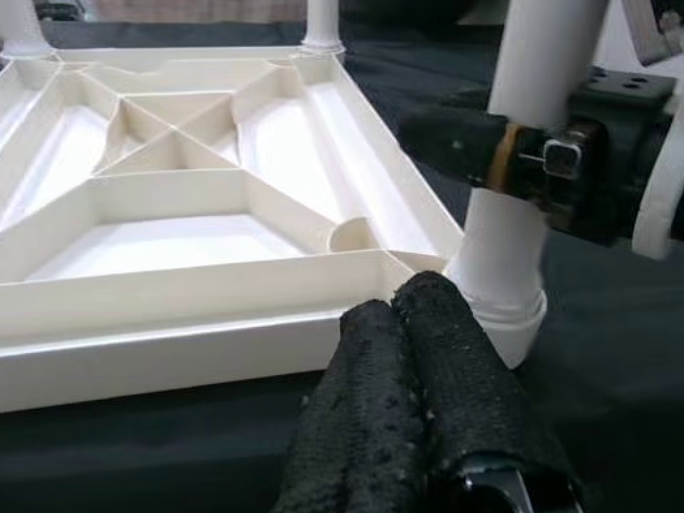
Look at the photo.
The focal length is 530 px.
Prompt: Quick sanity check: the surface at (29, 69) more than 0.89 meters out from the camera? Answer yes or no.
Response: no

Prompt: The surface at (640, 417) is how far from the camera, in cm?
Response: 22.3 centimeters

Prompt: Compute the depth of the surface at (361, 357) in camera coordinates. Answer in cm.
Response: 7.2 centimeters

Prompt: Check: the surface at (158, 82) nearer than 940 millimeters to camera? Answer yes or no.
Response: yes

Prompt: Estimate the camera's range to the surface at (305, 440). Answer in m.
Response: 0.062 meters

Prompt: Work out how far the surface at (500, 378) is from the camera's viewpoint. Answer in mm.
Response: 65 millimeters

